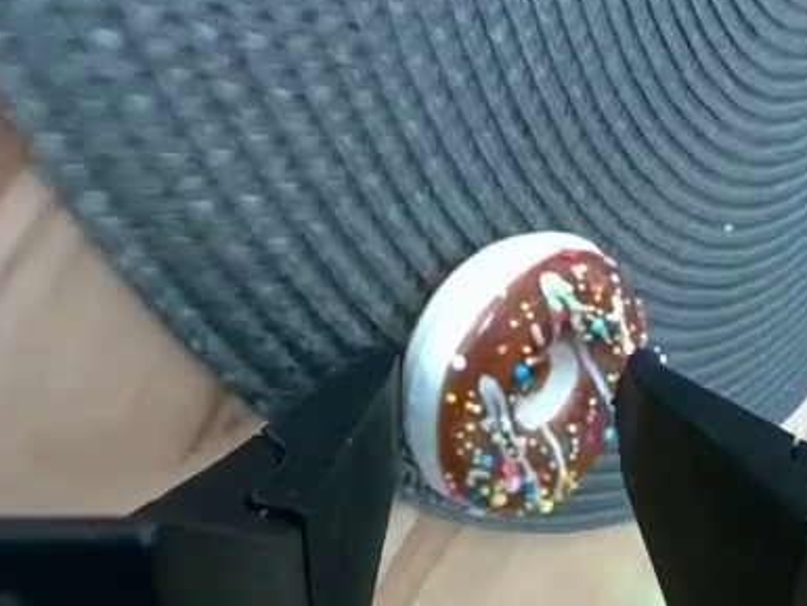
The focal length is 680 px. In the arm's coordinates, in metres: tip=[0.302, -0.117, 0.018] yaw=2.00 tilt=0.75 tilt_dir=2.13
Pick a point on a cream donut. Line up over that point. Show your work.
Cream donut: at (533, 326)
Where the gripper would land: (520, 388)
Gap right in the picture ≈ 0.001 m
Gap up in the picture ≈ 0.010 m
Picture right, in the arm's axes = (cos(yaw), sin(yaw)) = (cos(2.00), sin(2.00)) = (-0.416, 0.909)
Picture up, in the arm's axes = (-sin(yaw), cos(yaw)) = (-0.909, -0.416)
Move = gap right × picture right + gap up × picture up = 0.001 × (-0.416, 0.909) + 0.010 × (-0.909, -0.416) = (-0.010, -0.003) m
Goal = tip + move = (0.302, -0.117) + (-0.010, -0.003) = (0.292, -0.120) m
Distance to move = √((-0.010)² + (-0.003)²) = 0.010 m
Lined up already (within 0.02 m)? 0.010 < 0.02, so yes
